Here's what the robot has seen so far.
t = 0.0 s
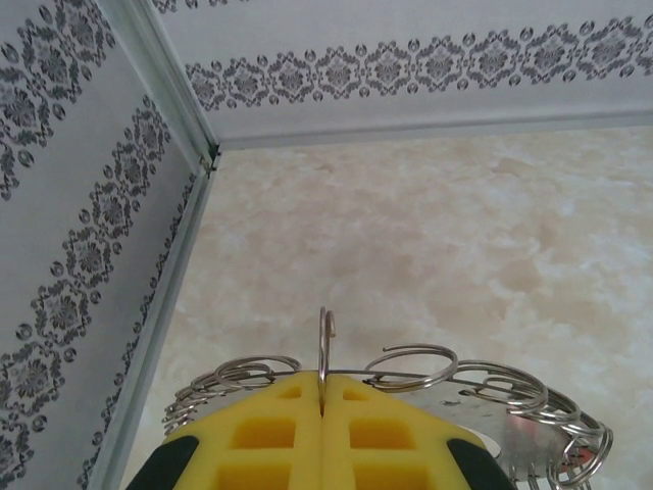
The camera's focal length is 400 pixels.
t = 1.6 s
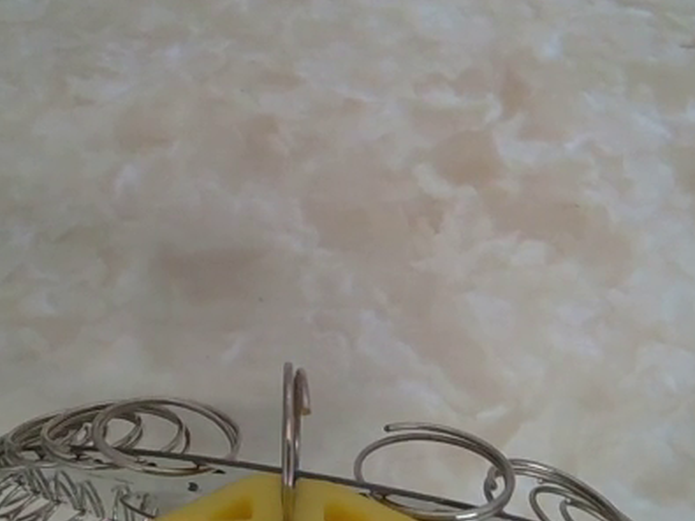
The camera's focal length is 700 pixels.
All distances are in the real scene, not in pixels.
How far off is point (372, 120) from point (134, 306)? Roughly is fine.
0.16 metres or so.
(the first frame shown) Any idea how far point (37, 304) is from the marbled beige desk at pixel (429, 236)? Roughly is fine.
Roughly 0.37 metres.
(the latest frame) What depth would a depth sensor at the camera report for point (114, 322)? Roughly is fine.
Looks like 0.31 metres.
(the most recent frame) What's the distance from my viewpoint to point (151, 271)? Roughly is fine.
It's 0.32 metres away.
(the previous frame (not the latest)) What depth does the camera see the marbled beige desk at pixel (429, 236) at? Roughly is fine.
The marbled beige desk at pixel (429, 236) sits about 0.43 metres away.
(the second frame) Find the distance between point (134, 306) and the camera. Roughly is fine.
Approximately 0.31 metres.
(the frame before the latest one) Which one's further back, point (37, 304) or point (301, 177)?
The more distant is point (301, 177).
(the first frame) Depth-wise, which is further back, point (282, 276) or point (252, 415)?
I'd go with point (282, 276).
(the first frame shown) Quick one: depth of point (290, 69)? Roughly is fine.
I'd say 0.49 metres.
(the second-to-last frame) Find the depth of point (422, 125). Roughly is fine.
Its depth is about 0.53 metres.
